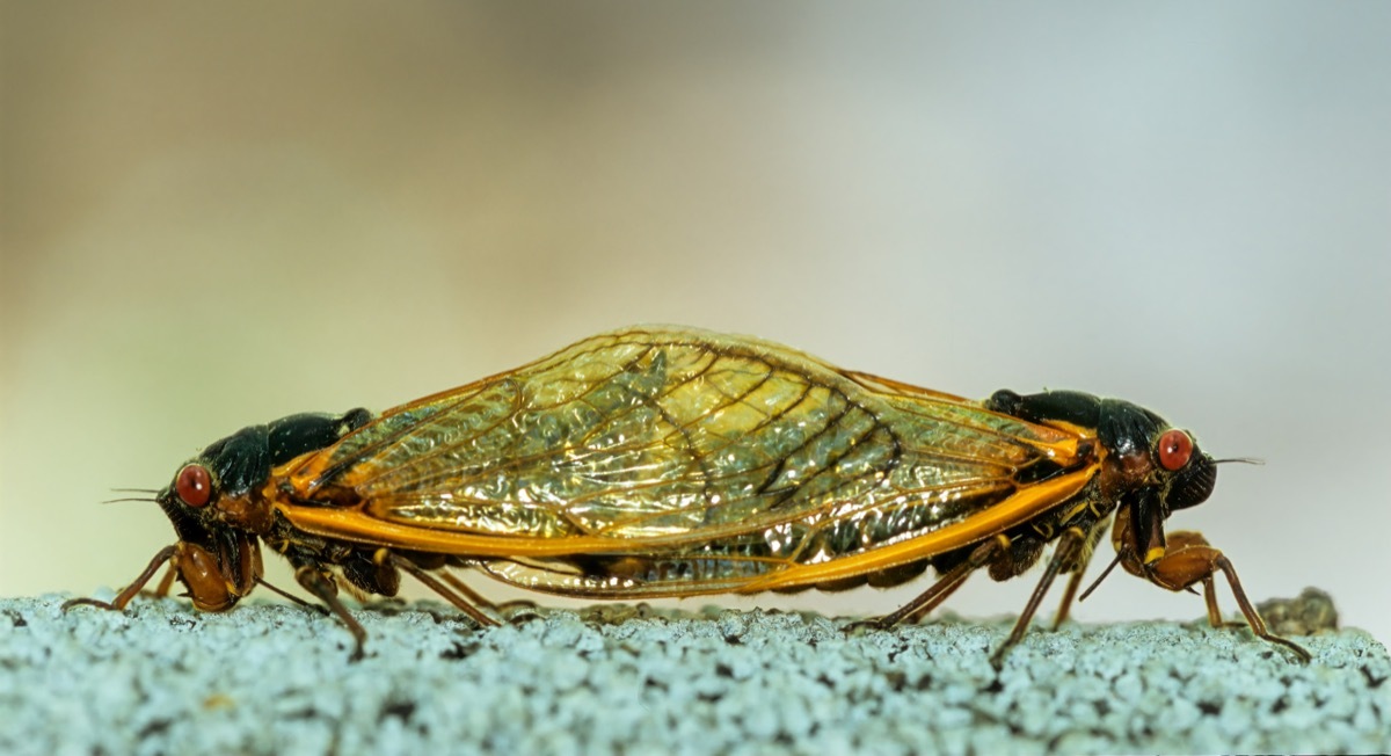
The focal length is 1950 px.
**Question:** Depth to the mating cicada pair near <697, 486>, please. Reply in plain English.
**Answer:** Estimated at 9.6 cm.

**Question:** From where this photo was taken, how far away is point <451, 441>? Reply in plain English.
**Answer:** Looks like 9.9 cm.

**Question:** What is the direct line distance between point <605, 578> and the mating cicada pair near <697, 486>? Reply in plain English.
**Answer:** Somewhere around 0.6 cm.

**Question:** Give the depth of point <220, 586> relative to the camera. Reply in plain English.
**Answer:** Roughly 9.7 cm.

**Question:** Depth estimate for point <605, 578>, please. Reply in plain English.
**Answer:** Approximately 9.6 cm.

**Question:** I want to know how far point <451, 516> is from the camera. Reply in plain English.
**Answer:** It's about 9.7 cm away.

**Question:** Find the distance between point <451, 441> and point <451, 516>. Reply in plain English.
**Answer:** 0.4 cm or so.

